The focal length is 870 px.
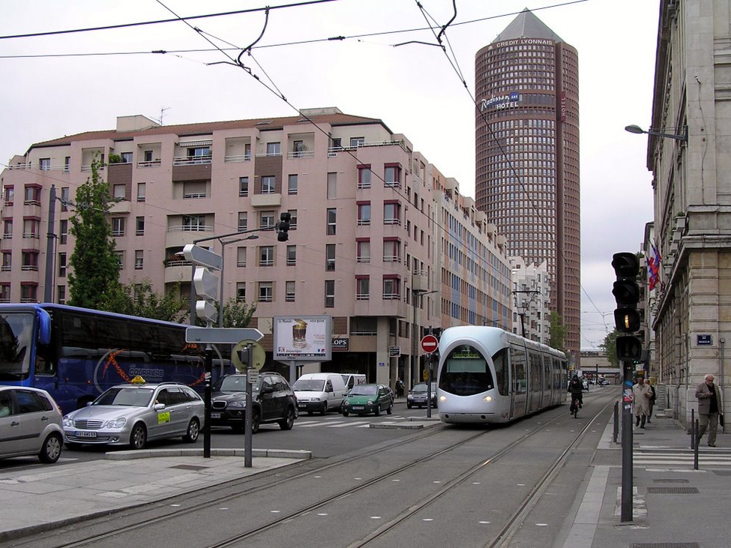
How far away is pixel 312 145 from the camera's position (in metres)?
66.9

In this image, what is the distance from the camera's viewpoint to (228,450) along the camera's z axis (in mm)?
17588

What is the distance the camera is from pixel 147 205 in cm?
6840

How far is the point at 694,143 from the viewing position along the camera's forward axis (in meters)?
25.2

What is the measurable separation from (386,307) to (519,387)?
34.4 m

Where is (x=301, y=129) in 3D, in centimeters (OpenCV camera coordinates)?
(-496, -1112, 6655)

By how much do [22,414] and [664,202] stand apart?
113 feet

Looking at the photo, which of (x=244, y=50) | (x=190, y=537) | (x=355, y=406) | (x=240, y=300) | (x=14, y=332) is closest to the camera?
(x=190, y=537)

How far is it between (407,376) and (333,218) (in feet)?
49.1

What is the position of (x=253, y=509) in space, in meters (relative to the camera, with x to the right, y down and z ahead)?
(-1.44, 3.04, 11.19)

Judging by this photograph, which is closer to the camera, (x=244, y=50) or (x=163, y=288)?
(x=244, y=50)

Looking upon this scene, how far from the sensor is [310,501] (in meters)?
11.9

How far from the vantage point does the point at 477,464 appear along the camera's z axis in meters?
16.9

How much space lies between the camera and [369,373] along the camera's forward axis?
65.7 metres

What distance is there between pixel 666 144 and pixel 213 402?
27854mm

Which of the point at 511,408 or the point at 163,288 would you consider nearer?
the point at 511,408

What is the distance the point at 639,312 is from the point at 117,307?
1744 inches

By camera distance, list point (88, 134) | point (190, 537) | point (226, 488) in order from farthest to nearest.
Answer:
point (88, 134), point (226, 488), point (190, 537)

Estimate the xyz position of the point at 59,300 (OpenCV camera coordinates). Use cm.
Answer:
(-2461, 211, 6963)

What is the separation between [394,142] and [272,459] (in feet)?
168

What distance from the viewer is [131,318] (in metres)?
26.8

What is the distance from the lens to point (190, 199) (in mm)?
68033

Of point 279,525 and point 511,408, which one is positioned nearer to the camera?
point 279,525
